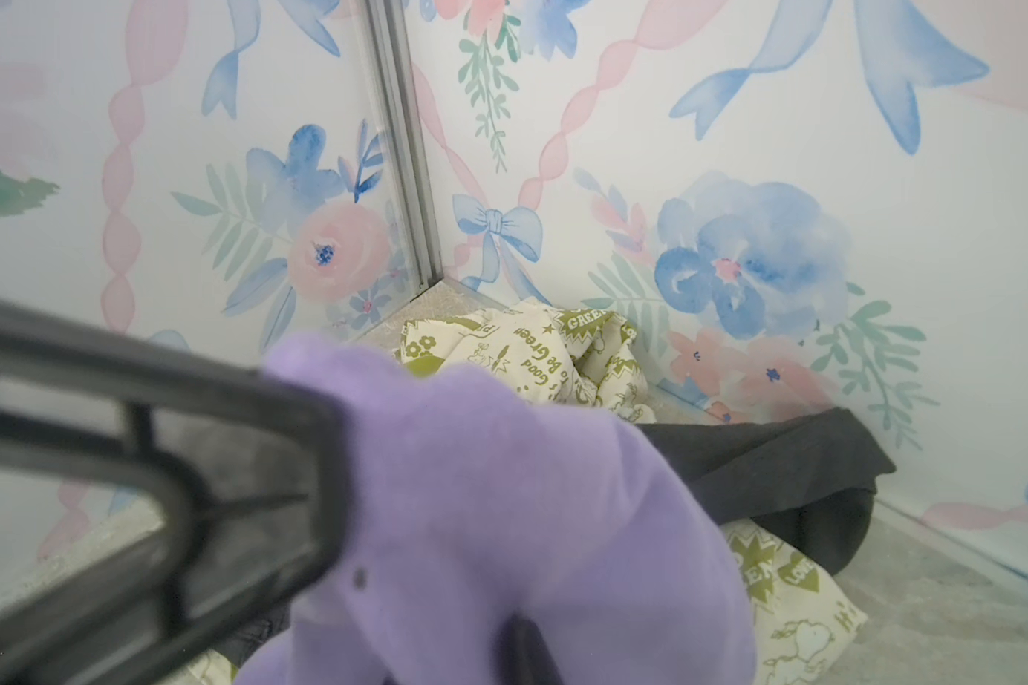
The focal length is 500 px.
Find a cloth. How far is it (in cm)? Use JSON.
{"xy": [558, 354], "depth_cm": 42.9}
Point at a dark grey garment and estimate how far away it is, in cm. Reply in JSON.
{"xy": [790, 475], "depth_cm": 34.4}
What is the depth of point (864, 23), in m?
0.288
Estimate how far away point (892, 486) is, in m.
0.418
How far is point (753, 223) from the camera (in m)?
0.388
